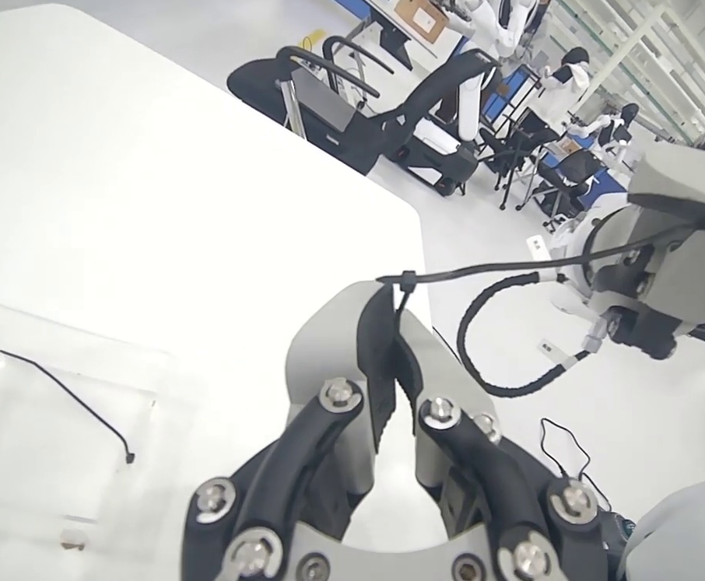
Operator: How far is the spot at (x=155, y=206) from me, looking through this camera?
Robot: 36.6 cm.
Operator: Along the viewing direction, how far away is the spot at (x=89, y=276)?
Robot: 28.3 cm.
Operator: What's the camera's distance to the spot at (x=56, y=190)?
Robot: 32.1 cm.
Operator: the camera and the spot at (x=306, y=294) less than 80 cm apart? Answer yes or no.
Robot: Yes.
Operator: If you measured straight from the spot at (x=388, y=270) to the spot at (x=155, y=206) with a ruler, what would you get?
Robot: 26.1 cm.
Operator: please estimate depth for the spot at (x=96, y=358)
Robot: 24.3 cm.
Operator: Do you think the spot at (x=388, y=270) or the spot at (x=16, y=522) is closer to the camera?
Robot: The spot at (x=16, y=522).
